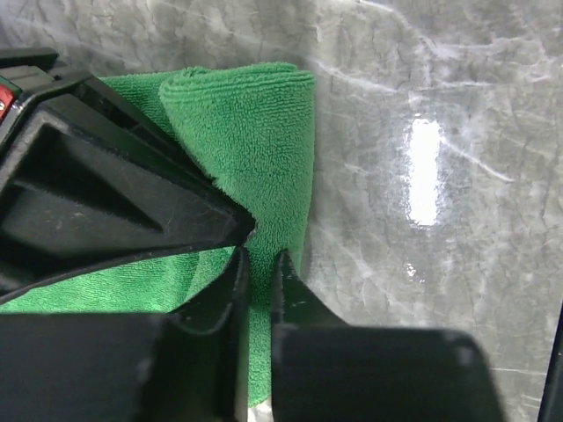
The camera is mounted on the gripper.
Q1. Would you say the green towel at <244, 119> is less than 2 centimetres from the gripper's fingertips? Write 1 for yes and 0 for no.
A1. 0

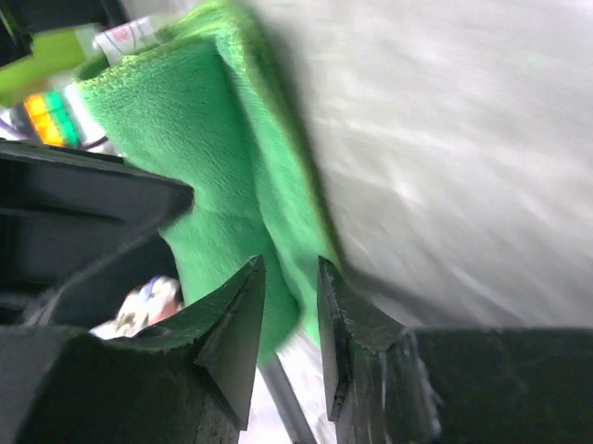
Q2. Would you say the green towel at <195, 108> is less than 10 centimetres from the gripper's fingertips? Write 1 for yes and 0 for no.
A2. 1

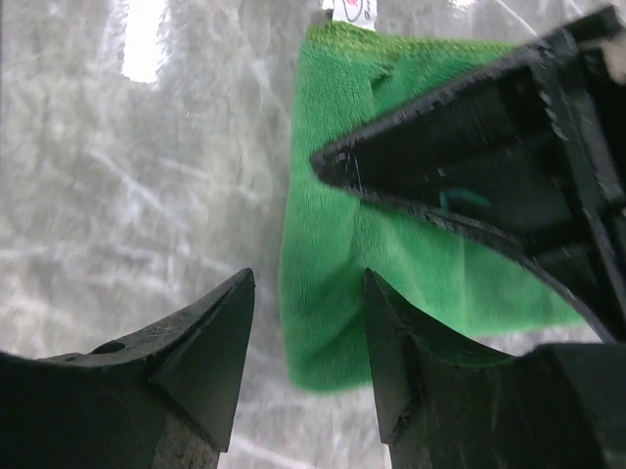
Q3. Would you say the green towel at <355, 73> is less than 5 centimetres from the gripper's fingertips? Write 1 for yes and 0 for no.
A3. 0

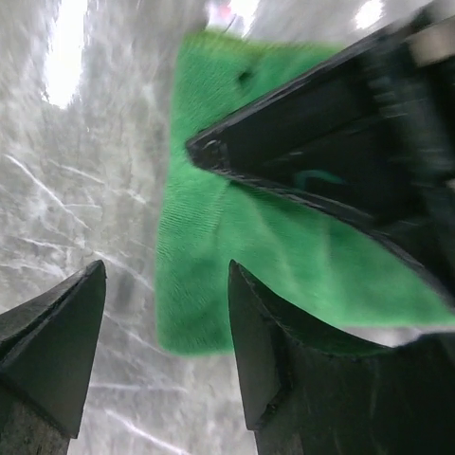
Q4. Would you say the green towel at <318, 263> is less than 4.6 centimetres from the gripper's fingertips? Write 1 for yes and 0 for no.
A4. 0

